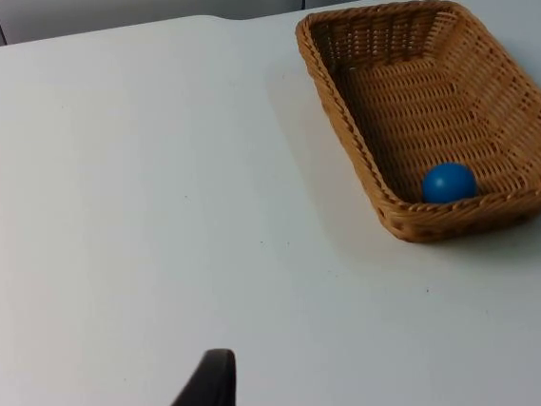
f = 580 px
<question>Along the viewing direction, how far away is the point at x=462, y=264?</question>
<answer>~0.488 m</answer>
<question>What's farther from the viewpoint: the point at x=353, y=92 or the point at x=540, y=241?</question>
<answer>the point at x=353, y=92</answer>
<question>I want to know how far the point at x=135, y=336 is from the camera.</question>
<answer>~0.438 m</answer>
